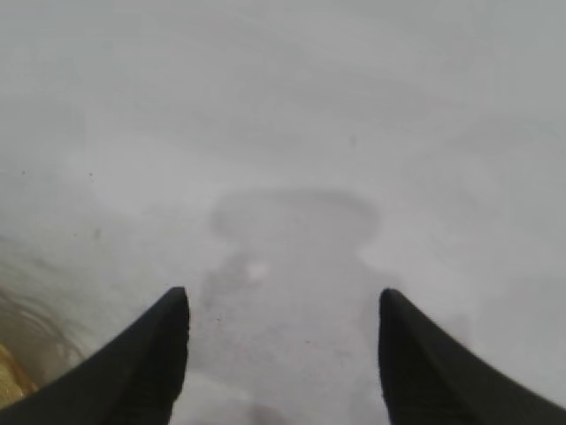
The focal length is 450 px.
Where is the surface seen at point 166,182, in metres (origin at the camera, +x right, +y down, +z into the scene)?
(-0.063, -0.011, 0.240)

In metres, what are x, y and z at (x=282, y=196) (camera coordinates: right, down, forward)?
(-0.002, -0.004, 0.236)

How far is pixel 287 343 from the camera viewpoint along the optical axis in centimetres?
22.5

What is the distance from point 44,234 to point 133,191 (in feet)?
0.167

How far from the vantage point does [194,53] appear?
25.1 centimetres

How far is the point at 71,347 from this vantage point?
0.231m

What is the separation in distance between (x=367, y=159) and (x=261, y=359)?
115mm

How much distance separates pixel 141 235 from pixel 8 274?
0.071m

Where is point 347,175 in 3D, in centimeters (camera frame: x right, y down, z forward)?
(3.2, -1.4, 23.7)

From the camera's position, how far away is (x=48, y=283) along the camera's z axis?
0.235 metres

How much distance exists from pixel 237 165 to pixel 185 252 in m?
0.053

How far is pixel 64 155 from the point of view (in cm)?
24.5

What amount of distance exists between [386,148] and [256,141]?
69mm

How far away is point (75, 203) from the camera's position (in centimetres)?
24.0

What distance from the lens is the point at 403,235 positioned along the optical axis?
0.231 metres

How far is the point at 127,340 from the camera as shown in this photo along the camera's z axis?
0.091 metres

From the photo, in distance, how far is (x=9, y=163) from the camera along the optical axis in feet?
0.806

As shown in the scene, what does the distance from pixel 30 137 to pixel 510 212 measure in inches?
10.03
